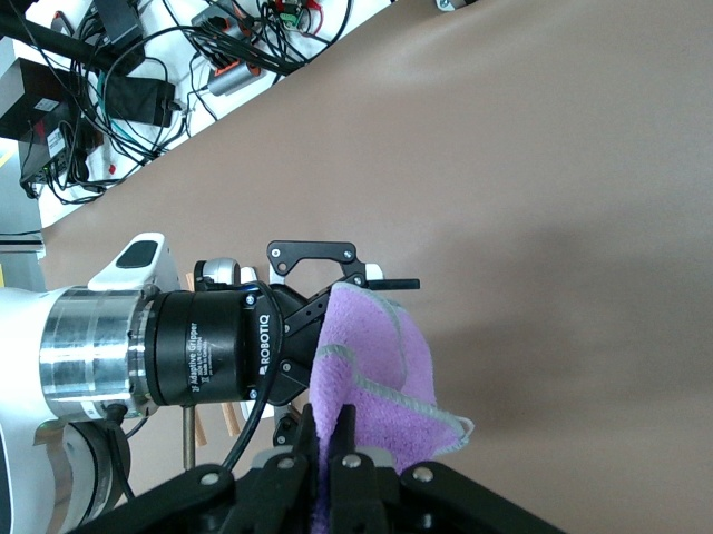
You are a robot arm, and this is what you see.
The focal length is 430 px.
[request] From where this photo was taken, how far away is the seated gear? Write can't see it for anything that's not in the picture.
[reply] can't see it
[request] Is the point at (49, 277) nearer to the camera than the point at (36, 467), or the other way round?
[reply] the point at (36, 467)
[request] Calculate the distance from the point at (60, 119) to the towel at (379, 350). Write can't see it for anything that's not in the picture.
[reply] 101.6 cm
